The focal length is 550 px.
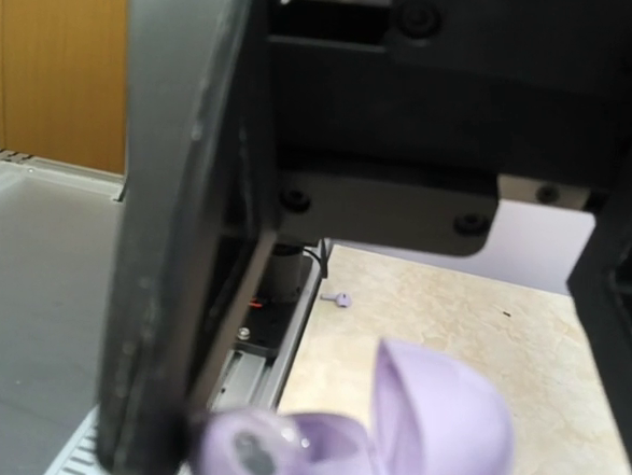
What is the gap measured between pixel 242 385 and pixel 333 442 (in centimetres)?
38.5

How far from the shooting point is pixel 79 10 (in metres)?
1.246

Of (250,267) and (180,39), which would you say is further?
(250,267)

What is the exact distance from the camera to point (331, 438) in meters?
0.085

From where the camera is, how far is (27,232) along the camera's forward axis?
615 mm

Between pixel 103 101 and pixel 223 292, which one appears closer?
pixel 223 292

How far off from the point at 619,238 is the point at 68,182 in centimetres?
78.8

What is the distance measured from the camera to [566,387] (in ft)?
1.701

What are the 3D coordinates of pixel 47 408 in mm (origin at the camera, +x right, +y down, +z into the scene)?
(-204, 130, 381)

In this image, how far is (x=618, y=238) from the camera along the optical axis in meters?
0.097

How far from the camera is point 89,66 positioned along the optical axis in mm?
1301

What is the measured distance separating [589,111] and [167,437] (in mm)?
95

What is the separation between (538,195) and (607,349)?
0.040 m

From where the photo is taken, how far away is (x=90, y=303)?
0.515m

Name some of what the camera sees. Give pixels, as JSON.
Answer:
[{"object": "open charging case", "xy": [436, 422]}]

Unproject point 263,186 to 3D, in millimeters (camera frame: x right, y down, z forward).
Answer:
(-10, -10, 103)

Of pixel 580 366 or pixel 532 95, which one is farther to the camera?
pixel 580 366

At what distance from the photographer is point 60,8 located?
1255 millimetres
